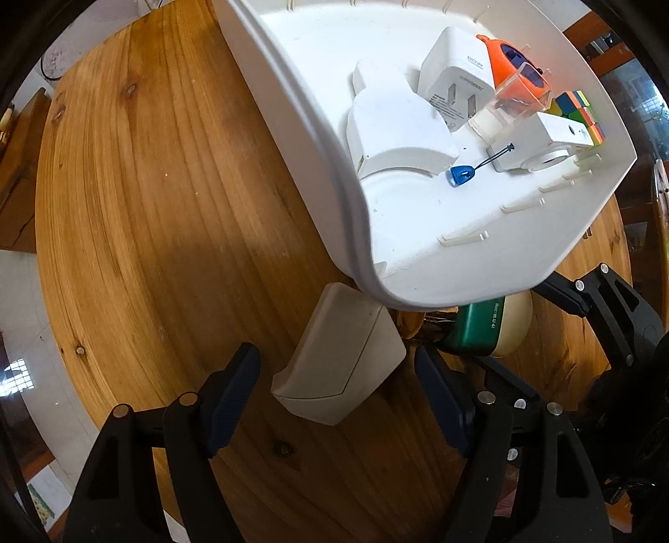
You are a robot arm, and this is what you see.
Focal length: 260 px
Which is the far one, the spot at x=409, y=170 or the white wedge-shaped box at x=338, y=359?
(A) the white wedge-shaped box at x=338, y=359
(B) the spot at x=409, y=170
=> B
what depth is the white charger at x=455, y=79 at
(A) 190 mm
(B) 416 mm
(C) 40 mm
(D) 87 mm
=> D
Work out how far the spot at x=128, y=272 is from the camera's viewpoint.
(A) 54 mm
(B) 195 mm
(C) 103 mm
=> C
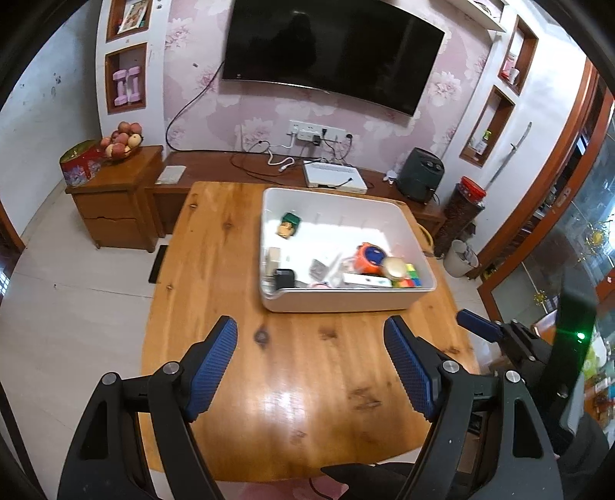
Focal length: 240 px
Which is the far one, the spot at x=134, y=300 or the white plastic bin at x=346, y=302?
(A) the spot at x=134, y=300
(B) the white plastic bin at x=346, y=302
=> A
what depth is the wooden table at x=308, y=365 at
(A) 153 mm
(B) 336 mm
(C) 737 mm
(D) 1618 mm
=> B
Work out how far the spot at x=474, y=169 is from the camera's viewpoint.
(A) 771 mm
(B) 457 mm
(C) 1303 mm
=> C
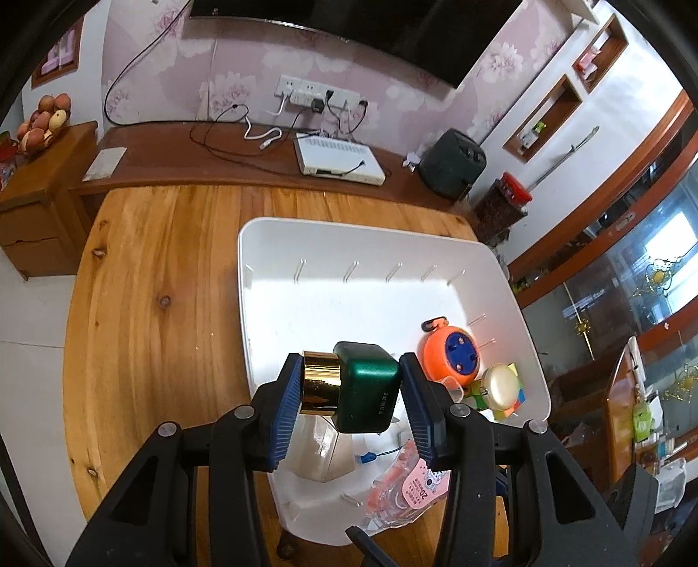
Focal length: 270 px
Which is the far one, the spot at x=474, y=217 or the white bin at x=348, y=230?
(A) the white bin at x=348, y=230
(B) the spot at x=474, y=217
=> B
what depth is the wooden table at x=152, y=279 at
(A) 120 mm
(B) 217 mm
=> B
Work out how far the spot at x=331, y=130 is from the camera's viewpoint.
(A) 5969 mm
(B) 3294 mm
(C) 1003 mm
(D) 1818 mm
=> C
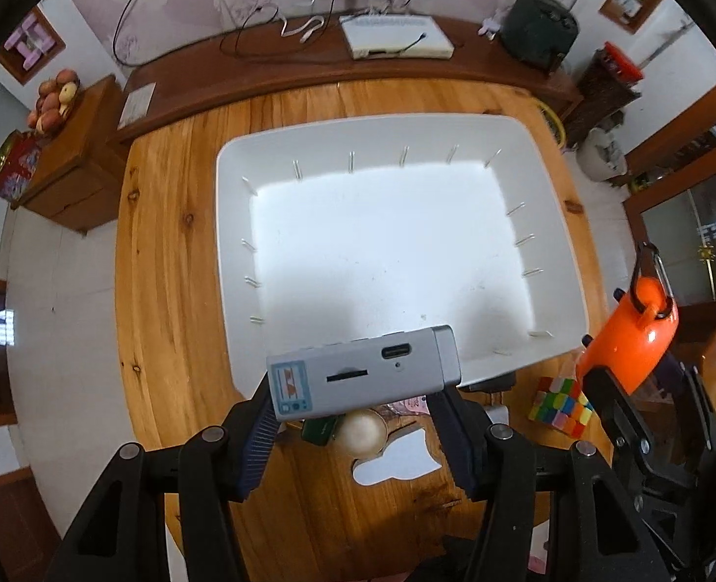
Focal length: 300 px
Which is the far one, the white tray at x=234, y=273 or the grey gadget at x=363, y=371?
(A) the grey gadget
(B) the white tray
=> B
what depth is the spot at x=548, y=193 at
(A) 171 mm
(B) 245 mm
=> B
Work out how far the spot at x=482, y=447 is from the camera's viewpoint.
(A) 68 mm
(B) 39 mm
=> A
